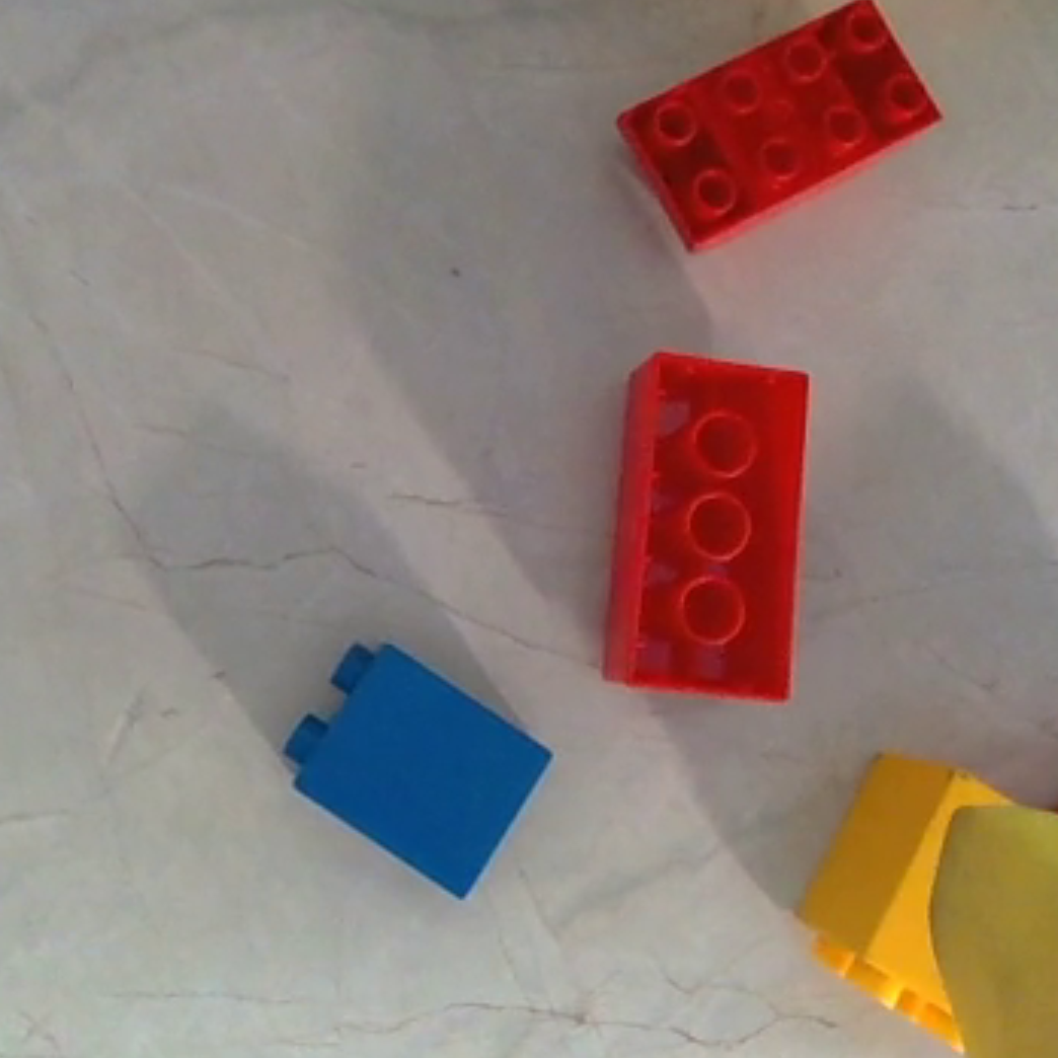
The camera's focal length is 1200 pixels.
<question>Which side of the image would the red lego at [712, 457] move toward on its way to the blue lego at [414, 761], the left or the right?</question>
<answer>Left.</answer>
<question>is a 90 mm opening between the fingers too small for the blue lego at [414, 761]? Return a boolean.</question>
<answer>False</answer>
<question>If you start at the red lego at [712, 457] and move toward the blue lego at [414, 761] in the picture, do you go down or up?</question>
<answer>Down.</answer>
